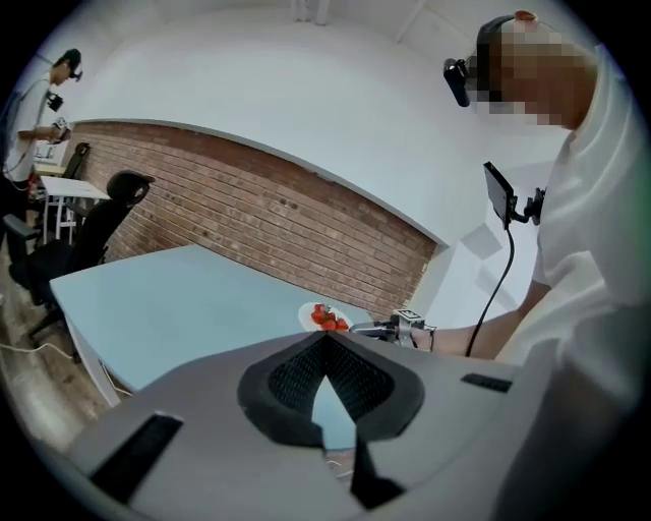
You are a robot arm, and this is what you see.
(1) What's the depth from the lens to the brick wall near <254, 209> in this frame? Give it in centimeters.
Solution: The camera is 82.9 cm from the brick wall near <254, 209>.
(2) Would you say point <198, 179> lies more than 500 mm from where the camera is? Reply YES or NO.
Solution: YES
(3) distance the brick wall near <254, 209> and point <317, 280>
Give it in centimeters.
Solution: approx 57.6 cm
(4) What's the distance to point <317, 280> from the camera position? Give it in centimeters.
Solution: The depth is 95.7 cm.
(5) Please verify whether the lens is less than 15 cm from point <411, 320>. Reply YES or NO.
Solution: NO
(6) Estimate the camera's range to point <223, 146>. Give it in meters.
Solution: 0.722 m.
